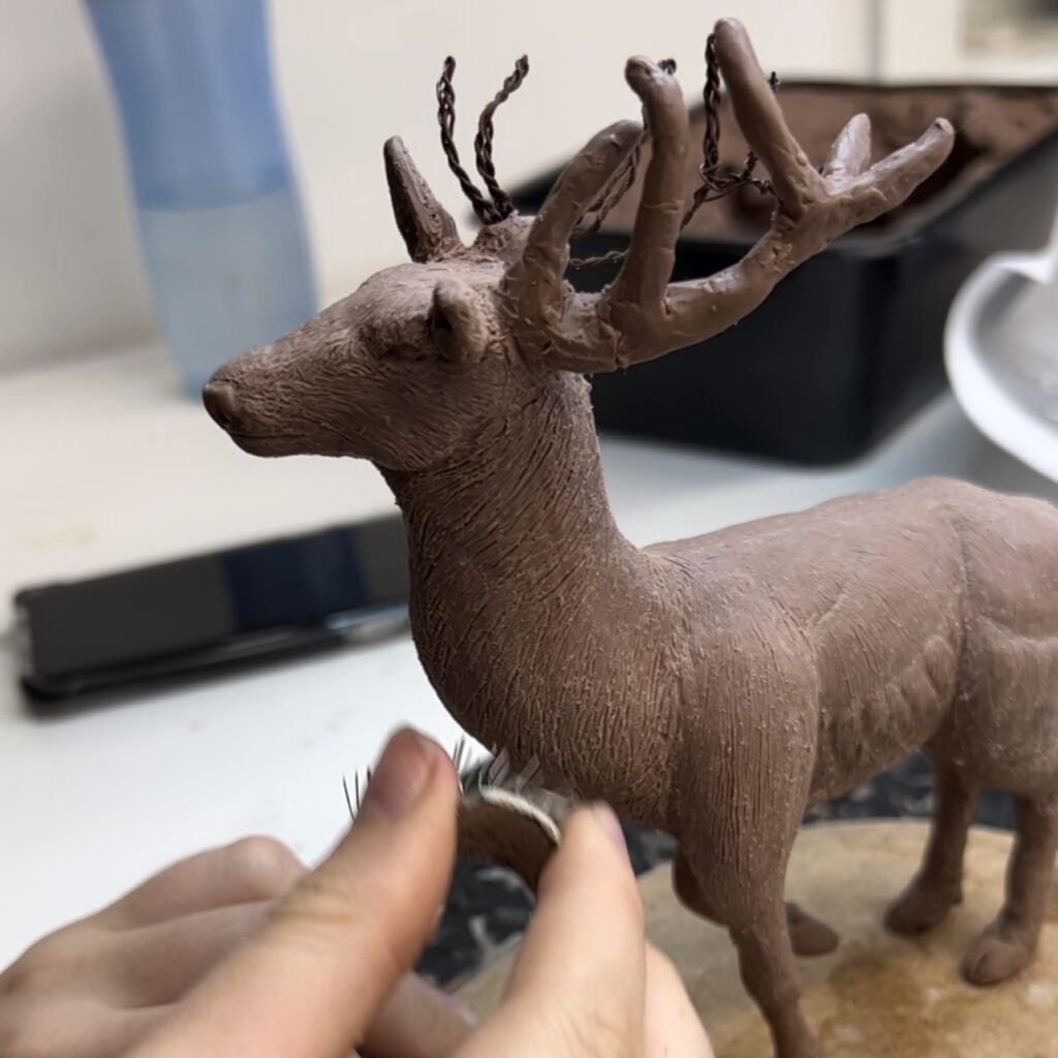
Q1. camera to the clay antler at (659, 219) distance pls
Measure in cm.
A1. 33.8 centimetres.

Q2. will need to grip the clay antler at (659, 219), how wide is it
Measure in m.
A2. 0.047 metres or so.

